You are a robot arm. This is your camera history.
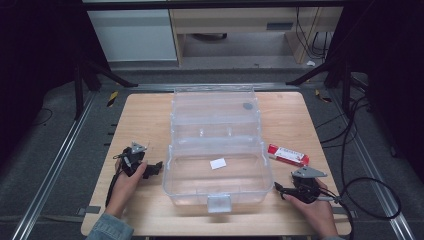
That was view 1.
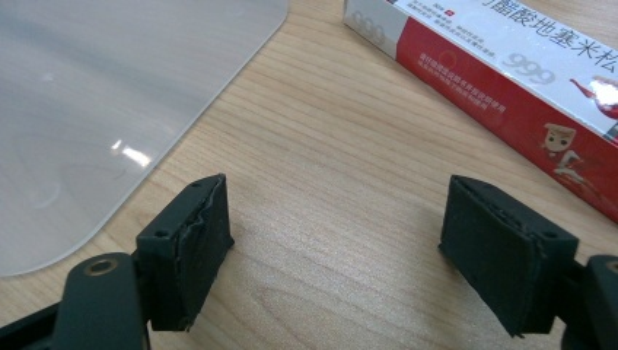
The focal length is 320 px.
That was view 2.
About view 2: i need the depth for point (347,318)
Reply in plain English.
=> 9.5 cm or so.
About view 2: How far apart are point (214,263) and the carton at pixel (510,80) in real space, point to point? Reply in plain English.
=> I'd say 11.5 cm.
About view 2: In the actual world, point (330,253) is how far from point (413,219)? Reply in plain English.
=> The distance is about 3.2 cm.
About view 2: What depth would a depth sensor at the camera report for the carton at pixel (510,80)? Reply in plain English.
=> Its depth is about 11.1 cm.
